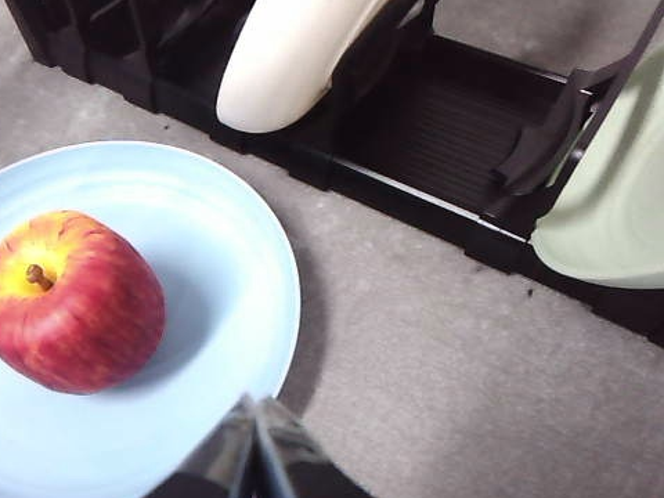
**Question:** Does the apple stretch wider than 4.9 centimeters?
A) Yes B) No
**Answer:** A

